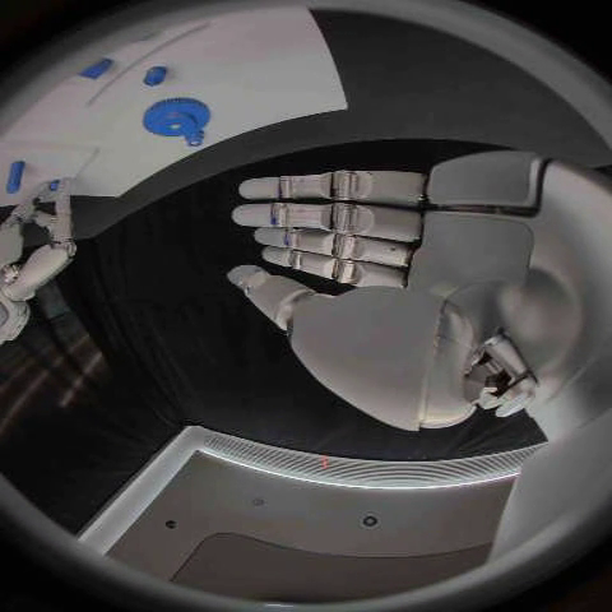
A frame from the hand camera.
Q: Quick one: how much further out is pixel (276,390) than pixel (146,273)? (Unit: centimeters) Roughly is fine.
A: ~15 centimeters
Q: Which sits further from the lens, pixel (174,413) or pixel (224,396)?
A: pixel (174,413)
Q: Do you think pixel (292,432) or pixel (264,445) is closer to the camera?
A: pixel (292,432)
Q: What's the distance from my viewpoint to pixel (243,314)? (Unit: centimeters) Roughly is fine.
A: ~77 centimeters
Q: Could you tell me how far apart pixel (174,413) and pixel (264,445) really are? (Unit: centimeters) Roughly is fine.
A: ~77 centimeters
